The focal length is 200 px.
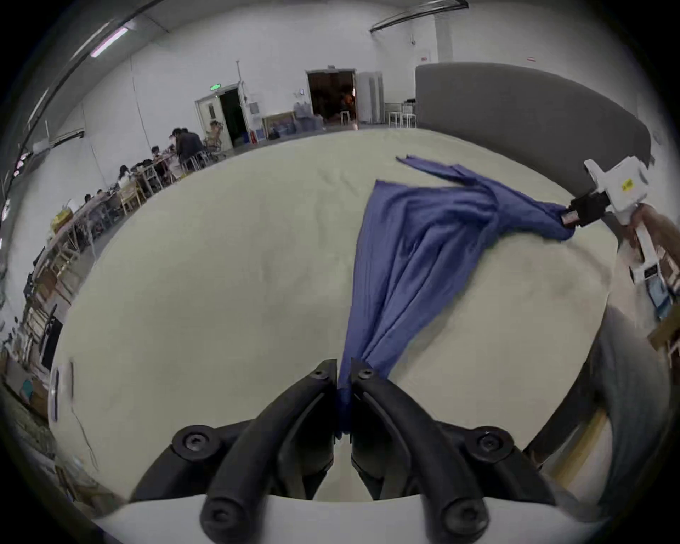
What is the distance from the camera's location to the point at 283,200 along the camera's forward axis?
0.403 m

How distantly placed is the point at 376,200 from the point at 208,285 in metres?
0.300

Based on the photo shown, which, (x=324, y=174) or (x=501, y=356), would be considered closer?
(x=501, y=356)

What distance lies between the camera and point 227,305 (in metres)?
0.221

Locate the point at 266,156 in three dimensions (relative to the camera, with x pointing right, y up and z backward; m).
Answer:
(-0.341, 0.535, -0.794)

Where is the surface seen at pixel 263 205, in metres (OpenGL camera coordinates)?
(-0.165, 0.144, -0.400)

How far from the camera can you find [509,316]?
17.0cm

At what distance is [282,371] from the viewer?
6.46 inches

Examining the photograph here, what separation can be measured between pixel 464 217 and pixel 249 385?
14.23 inches

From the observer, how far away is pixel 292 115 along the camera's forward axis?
4.735 m

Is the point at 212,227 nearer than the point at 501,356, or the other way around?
the point at 501,356

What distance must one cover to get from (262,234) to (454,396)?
33.8cm

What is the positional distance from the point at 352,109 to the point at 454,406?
27.646 ft

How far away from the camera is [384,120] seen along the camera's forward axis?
520.8 centimetres

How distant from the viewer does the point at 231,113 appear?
14.425 ft

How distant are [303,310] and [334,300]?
0.034 m

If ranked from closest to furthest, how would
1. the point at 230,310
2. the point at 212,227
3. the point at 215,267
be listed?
the point at 230,310, the point at 215,267, the point at 212,227

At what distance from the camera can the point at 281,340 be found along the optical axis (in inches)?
7.33

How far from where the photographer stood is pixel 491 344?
0.155 m

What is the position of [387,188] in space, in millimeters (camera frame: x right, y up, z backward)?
(89, 158, -354)

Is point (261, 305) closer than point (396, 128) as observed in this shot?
Yes

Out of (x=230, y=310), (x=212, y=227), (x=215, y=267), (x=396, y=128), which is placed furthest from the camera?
(x=396, y=128)

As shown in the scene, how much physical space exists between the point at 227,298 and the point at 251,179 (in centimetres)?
49.6
